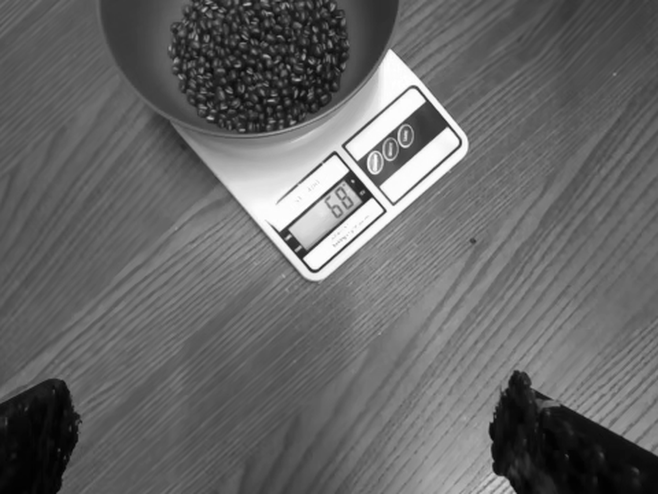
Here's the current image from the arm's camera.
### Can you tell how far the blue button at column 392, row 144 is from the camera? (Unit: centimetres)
31.8 centimetres

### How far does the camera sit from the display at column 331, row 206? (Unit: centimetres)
31.4 centimetres

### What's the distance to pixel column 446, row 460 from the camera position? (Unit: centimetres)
31.9 centimetres

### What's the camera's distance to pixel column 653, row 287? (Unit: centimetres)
33.4 centimetres

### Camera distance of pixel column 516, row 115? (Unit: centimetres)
34.2 centimetres

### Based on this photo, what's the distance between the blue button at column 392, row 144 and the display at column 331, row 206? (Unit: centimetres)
6.1 centimetres

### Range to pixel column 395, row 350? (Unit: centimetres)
32.4 centimetres

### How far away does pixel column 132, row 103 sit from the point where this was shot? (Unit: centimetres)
33.5 centimetres

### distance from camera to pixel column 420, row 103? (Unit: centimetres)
32.0 centimetres

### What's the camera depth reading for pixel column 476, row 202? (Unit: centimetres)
33.5 centimetres

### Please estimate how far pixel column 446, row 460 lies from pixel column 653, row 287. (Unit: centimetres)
19.2 centimetres

